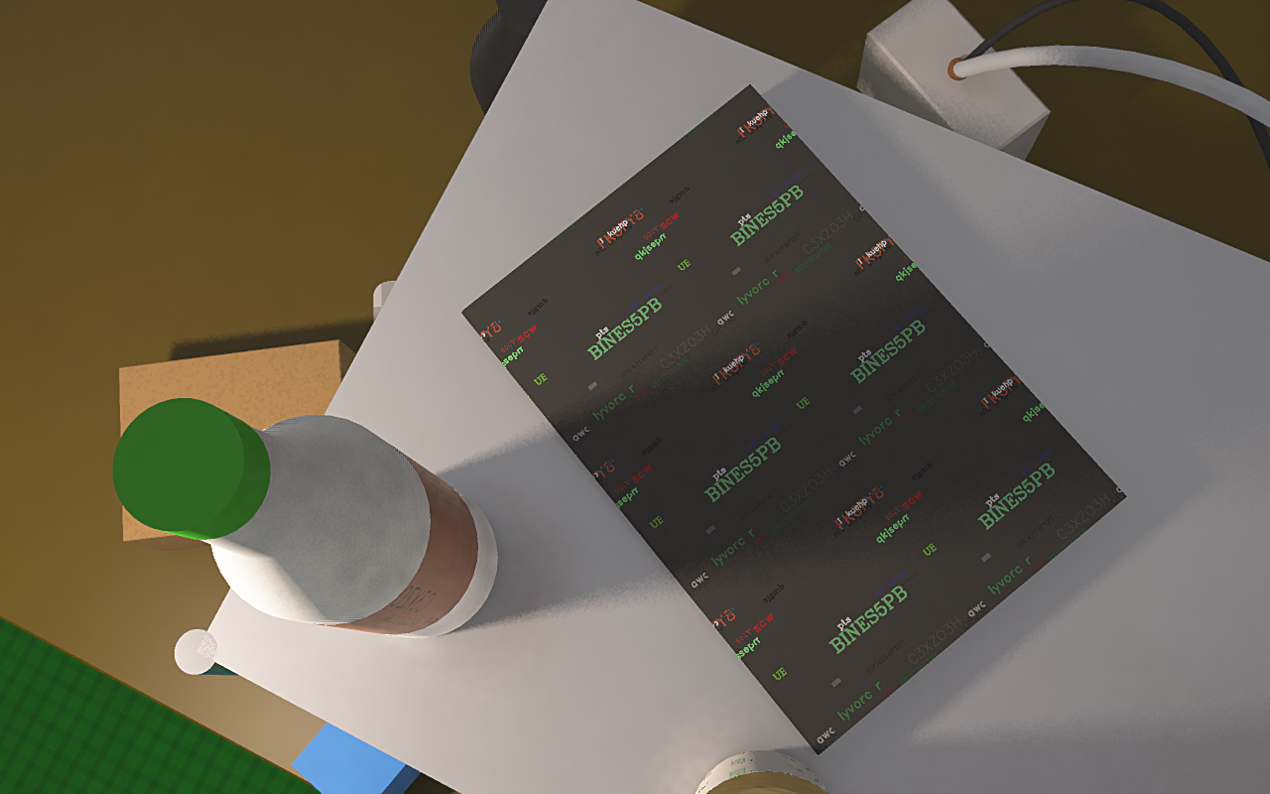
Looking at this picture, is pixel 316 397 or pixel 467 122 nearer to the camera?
pixel 316 397

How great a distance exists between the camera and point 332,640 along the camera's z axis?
518mm

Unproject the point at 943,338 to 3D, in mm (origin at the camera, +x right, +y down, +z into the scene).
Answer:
(118, -22, 513)

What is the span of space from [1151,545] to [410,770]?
1.743 feet

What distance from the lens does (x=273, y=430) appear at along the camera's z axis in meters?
0.37

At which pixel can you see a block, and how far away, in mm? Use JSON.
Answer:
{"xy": [351, 765], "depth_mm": 838}

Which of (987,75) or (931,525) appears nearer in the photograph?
(931,525)

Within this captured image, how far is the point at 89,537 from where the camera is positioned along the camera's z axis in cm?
96.0

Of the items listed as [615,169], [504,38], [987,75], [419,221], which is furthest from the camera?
[419,221]

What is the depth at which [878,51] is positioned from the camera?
90.6 centimetres

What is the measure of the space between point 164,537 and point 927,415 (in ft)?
1.90

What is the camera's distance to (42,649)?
190.2cm

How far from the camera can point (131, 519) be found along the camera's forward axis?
2.918 ft

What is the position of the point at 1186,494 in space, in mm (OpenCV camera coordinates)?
(208, 37, 504)

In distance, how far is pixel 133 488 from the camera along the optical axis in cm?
29.6

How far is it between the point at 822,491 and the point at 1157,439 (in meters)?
0.13

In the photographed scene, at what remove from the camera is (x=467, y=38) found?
102.0 centimetres

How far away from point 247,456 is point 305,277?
716mm
